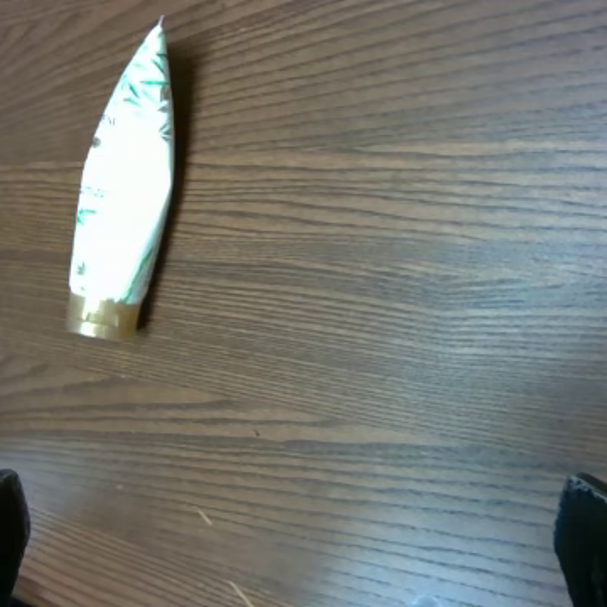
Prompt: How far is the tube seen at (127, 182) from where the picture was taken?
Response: Roughly 14.1 in.

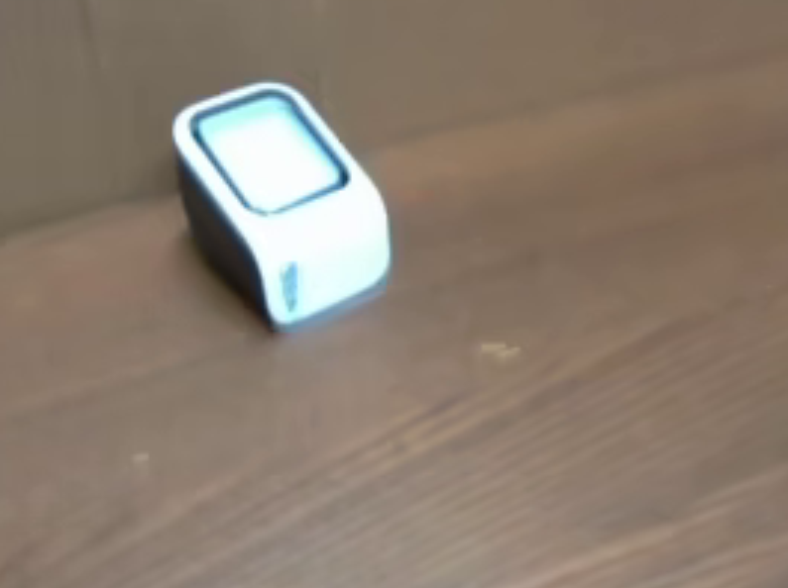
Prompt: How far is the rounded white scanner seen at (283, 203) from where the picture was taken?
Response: Roughly 21.6 in.

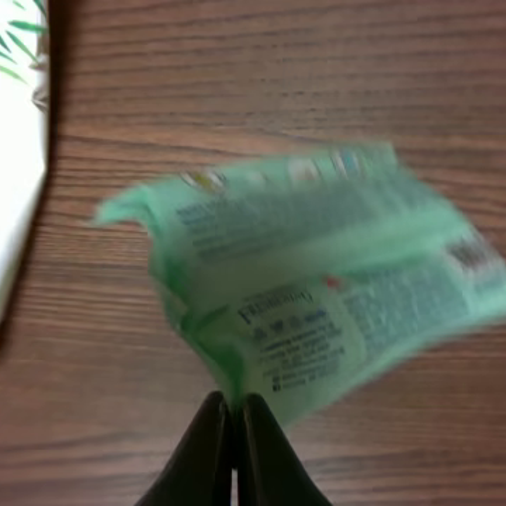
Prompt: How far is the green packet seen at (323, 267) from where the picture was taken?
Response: Roughly 9.2 in.

